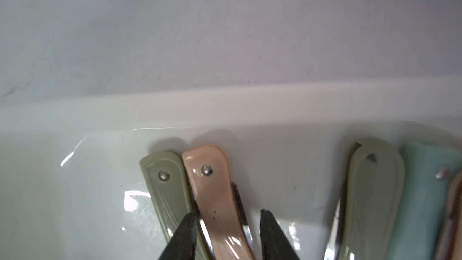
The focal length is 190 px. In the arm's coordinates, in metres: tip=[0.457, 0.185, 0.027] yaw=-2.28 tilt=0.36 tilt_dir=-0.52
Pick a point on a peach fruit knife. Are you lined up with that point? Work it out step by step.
Peach fruit knife: pixel (216, 197)
Where the gripper would land: (229, 223)
Offset right in the picture ≈ -0.007 m
Offset up in the picture ≈ 0.013 m
Picture right, in the arm's axes = (cos(yaw), sin(yaw)) = (cos(-2.28), sin(-2.28)) = (-0.651, -0.759)
Picture up, in the arm's axes = (-sin(yaw), cos(yaw)) = (0.759, -0.651)
Move = offset right · picture right + offset up · picture up = -0.007 · (-0.651, -0.759) + 0.013 · (0.759, -0.651) = (0.014, -0.003) m
Target = tip + move = (0.457, 0.185) + (0.014, -0.003) = (0.471, 0.182) m
Distance to move = √(0.014² + (-0.003)²) = 0.014 m
Lined up (within 0.02 m)? 0.014 < 0.02, so yes
